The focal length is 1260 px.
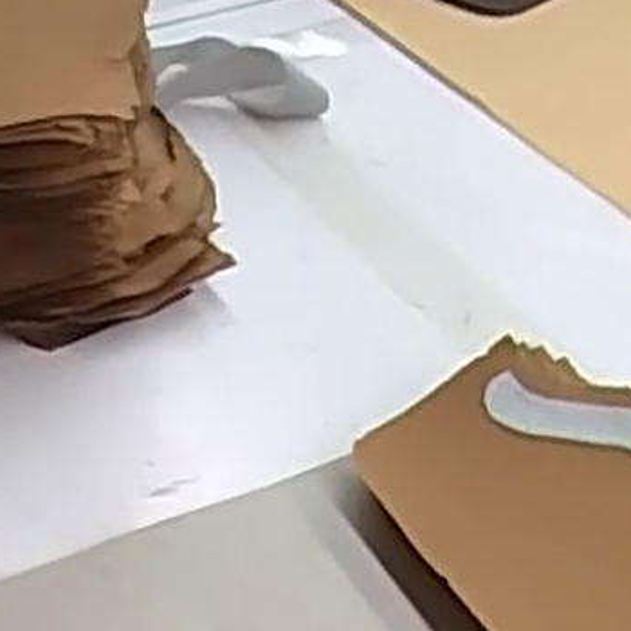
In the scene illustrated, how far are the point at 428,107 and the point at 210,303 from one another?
0.20 metres

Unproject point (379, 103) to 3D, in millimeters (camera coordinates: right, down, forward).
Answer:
(33, -111, 658)

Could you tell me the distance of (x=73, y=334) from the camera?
499 mm

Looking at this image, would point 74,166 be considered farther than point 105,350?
No

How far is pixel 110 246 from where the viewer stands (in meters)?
0.49

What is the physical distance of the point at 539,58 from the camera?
2.311ft

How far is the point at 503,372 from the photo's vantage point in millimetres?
460

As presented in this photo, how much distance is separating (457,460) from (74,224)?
0.16 meters

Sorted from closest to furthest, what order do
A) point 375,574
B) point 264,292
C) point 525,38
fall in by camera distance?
point 375,574
point 264,292
point 525,38

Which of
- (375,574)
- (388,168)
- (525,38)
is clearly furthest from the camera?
(525,38)

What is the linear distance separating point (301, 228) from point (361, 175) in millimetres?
52

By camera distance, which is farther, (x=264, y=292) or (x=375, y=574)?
(x=264, y=292)

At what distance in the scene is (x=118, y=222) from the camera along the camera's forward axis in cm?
48.2

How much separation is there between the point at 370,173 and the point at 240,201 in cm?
6.6

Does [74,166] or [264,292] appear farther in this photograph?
[264,292]

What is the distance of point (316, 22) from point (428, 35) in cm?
6.5

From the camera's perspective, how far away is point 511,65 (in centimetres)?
70.2

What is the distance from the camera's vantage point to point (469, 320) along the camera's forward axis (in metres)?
0.54

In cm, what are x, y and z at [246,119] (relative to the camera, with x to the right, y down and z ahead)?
(-3.5, -10.1, 64.2)

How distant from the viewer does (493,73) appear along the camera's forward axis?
695mm

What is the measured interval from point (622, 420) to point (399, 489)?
0.255ft

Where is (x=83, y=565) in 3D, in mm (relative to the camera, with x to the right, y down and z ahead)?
(-77, 82, 417)

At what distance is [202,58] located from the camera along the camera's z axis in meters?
0.65
